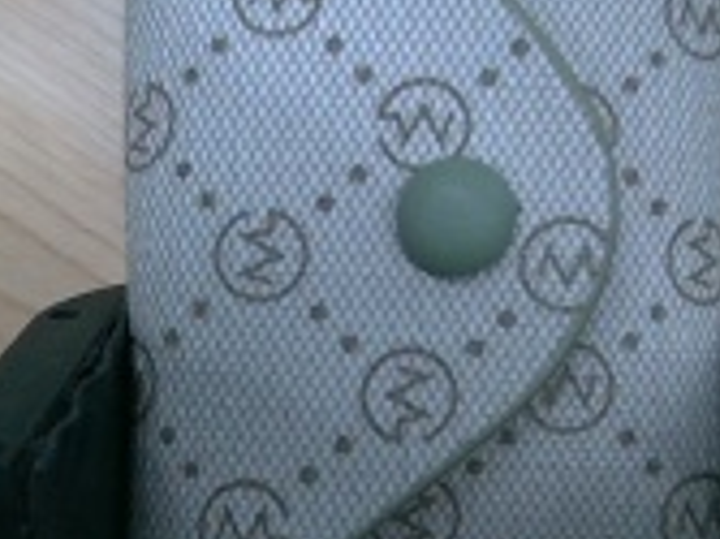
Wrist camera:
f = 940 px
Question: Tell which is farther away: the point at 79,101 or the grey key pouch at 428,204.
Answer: I'd go with the point at 79,101.

